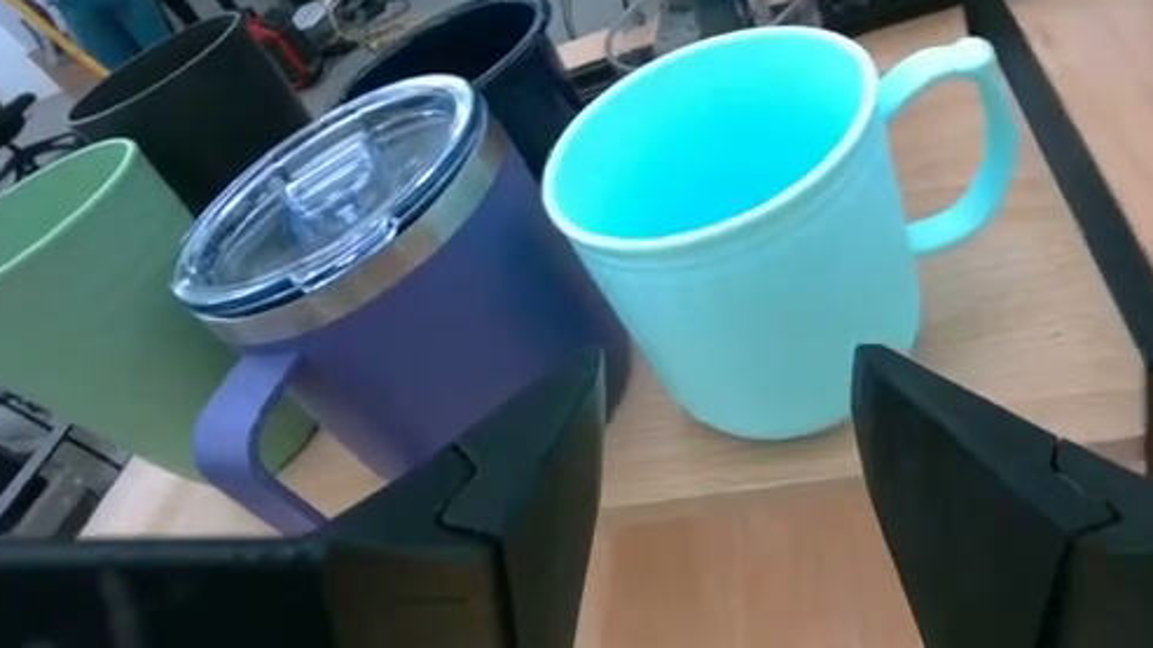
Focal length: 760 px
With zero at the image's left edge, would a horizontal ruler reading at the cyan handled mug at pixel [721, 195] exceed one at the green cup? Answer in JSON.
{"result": "yes"}
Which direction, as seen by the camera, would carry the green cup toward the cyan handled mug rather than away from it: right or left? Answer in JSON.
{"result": "right"}
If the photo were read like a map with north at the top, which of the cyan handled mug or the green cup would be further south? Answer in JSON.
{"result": "the green cup"}
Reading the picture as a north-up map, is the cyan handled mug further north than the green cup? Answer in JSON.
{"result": "yes"}
